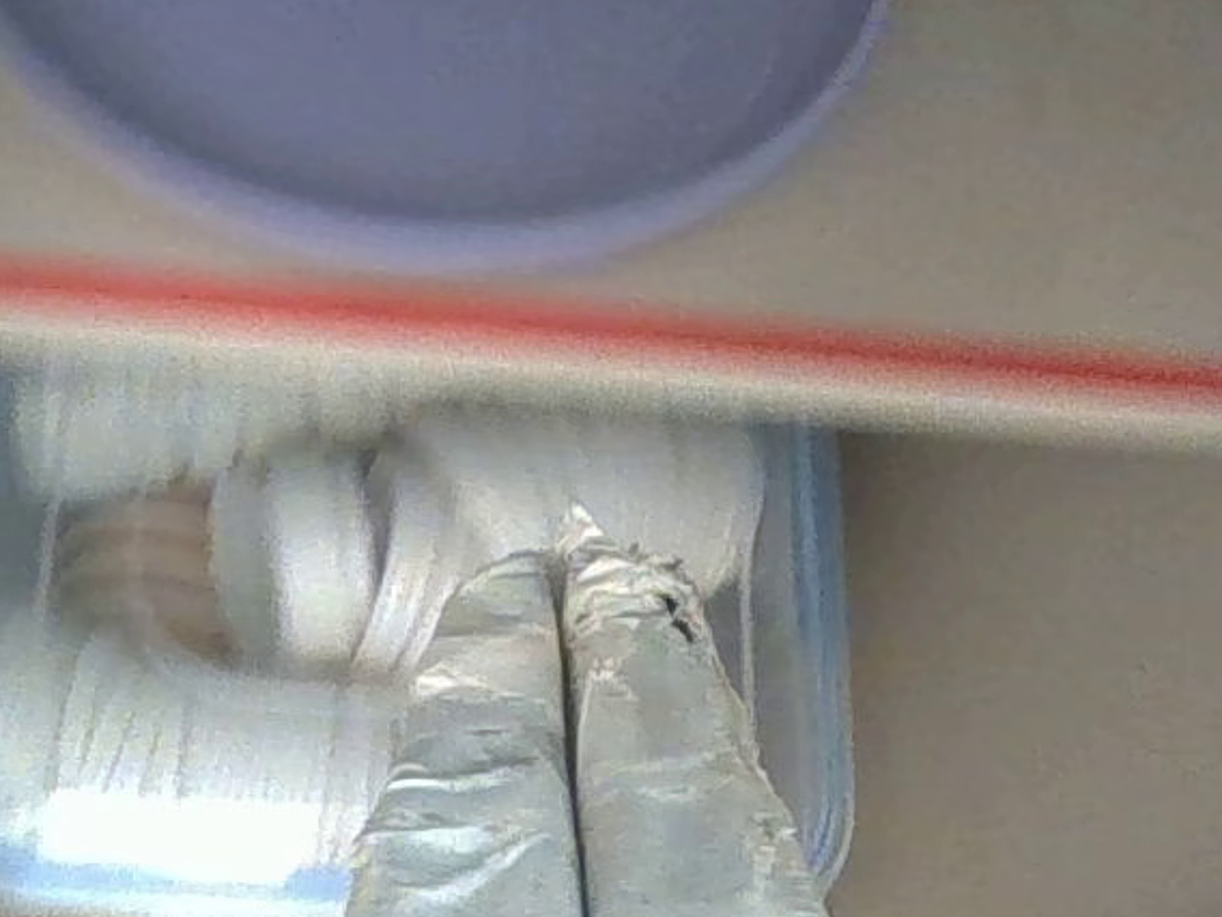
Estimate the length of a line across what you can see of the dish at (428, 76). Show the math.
True size ≈ 16.9 cm
Edge pixels: (22, 76), (859, 76)
Size in pixels = 859 − 22 = 837 px
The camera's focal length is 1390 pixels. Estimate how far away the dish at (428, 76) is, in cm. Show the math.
Depth = focal length × true size / size in pixels = 1390 × 16.9 / 837 = 28.1 cm
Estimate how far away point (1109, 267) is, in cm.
29.0
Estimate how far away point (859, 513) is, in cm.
50.5
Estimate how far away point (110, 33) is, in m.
0.274
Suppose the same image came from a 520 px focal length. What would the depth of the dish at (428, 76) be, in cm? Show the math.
Depth = focal length × true size / size in pixels = 520 × 16.9 / 837 = 10.5 cm
